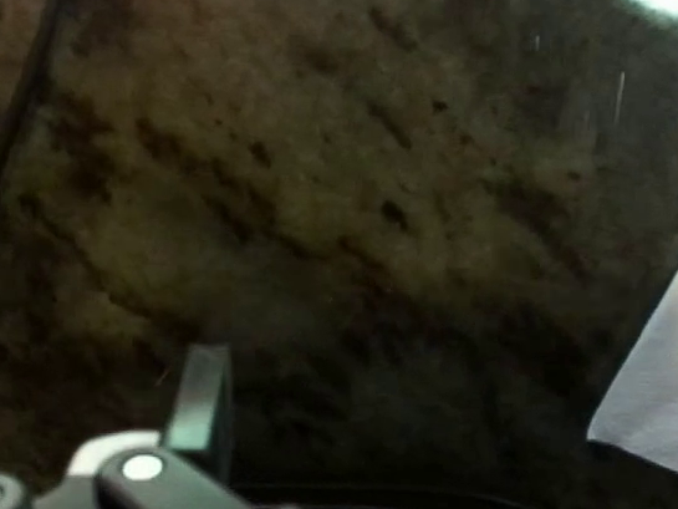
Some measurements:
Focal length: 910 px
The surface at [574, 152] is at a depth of 0.26 meters.
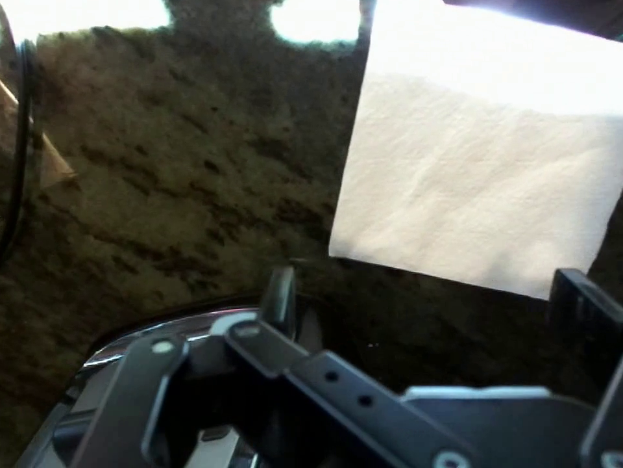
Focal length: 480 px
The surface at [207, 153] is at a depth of 0.28 meters.
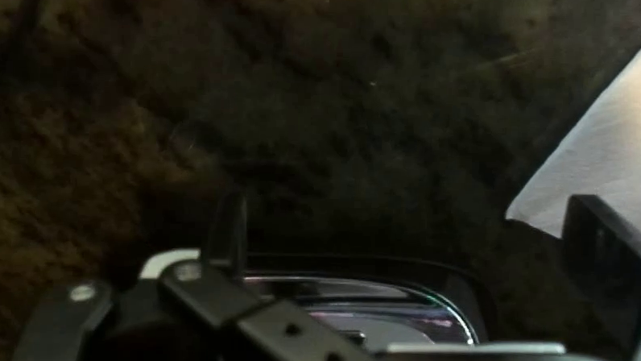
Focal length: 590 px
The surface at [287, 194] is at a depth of 0.24 meters.
